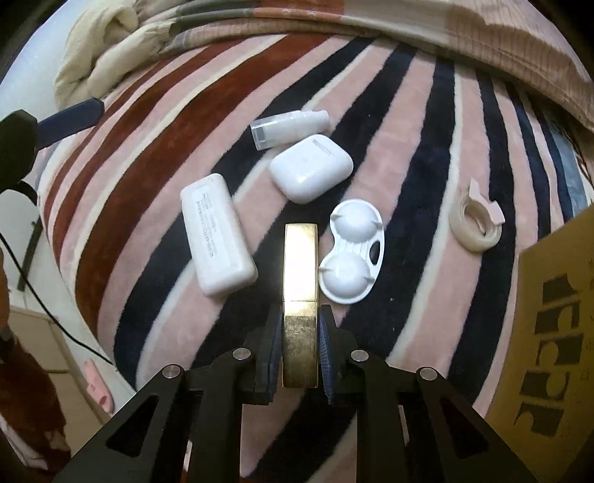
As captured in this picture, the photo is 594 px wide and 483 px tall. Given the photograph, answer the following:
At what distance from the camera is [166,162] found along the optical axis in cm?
18.3

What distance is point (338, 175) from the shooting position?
0.15 m

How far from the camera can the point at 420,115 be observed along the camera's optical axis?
0.571ft

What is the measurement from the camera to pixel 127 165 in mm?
193

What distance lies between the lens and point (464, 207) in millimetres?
125

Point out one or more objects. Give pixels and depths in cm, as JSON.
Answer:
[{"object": "white earbud case", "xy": [312, 168], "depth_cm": 14.4}, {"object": "gold rectangular case", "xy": [300, 267], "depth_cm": 12.5}, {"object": "striped blanket", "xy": [156, 155], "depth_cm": 19.0}, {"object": "small pump bottle", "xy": [290, 129], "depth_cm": 16.2}, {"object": "beige tape roll", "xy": [474, 223], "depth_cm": 12.4}, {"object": "long white case", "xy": [214, 237], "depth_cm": 13.2}]

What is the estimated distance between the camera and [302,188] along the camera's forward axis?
0.469 feet

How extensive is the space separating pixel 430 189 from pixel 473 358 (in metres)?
0.12

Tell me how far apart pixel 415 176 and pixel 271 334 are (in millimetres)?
145

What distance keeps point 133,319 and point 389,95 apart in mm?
306

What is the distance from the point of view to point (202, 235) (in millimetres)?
133

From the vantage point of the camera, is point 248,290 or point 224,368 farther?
point 248,290

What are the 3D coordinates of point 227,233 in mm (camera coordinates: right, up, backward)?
(-41, 5, -132)

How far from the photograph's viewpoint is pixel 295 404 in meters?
0.10

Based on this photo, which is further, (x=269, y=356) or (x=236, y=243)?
(x=236, y=243)

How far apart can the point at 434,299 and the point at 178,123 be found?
0.28m

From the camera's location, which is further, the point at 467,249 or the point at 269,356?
the point at 467,249

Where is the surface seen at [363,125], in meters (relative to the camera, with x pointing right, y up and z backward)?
(0.057, 0.099, -0.172)
